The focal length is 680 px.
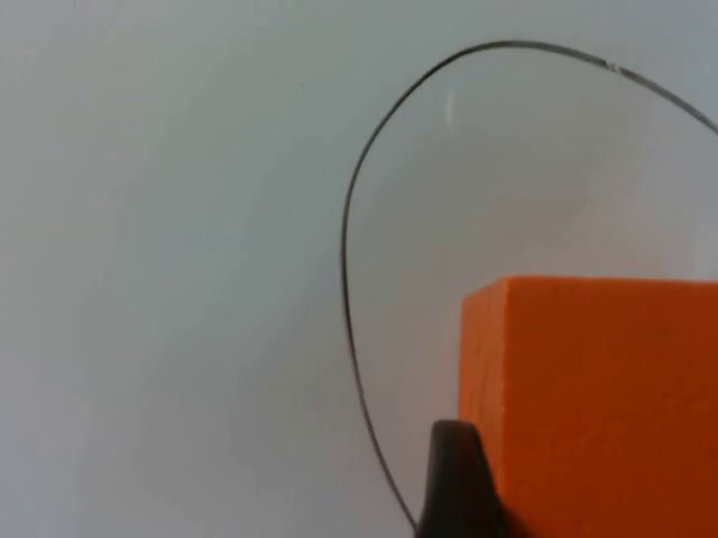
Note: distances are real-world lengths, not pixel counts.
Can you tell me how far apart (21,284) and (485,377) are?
0.103 m

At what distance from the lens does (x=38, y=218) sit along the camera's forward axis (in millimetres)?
149

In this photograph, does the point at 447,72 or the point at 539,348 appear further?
the point at 447,72

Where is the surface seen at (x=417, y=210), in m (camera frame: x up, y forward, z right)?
(0.017, 0.144, 0.013)

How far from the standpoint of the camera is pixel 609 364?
0.290 feet

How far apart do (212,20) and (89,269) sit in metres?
0.060

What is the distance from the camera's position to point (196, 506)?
0.480 ft

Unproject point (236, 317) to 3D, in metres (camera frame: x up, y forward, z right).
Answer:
(-0.006, 0.146, -0.026)

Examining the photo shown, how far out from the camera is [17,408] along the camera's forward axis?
0.149 meters

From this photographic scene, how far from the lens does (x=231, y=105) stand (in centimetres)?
14.7

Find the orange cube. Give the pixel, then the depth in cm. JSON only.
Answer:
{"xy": [606, 392], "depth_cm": 8.8}

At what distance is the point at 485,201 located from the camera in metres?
0.143

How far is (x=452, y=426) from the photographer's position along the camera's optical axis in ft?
0.375

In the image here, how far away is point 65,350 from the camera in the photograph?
14.8cm

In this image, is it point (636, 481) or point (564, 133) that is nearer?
point (636, 481)

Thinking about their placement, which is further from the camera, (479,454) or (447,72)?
(447,72)

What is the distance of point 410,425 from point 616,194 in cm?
6.4

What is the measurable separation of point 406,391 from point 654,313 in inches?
2.53
